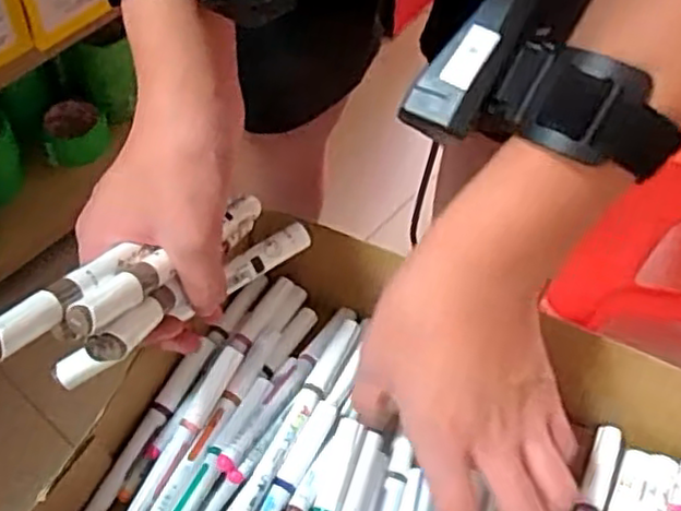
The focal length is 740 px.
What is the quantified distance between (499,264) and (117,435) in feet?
0.69

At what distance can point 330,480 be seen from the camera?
0.38m

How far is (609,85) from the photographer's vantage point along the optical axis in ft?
0.94

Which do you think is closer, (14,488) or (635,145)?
(635,145)

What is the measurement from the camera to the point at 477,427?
34.1 cm

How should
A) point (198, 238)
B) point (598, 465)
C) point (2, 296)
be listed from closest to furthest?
point (198, 238)
point (598, 465)
point (2, 296)

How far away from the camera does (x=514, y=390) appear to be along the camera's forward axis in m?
0.35

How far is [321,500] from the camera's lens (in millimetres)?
371

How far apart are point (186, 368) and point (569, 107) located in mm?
240

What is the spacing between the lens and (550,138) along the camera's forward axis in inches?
11.79

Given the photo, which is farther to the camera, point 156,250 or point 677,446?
point 677,446

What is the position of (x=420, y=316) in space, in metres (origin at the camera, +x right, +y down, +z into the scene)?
(0.033, 0.028, 0.337)

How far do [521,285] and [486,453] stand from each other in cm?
7.7

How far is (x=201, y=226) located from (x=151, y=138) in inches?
1.75

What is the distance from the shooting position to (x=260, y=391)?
1.340ft

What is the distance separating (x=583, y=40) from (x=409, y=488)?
23.1 cm

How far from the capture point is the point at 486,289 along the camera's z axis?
0.33 meters

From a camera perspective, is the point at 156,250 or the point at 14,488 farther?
the point at 14,488

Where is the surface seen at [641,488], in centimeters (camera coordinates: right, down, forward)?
(14.7, 11.9, 40.0)

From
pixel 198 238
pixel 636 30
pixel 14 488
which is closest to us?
pixel 636 30

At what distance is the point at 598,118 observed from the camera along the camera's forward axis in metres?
0.29

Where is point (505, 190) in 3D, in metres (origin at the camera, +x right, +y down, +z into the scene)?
(0.063, -0.025, 0.318)

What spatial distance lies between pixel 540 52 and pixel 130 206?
179 millimetres
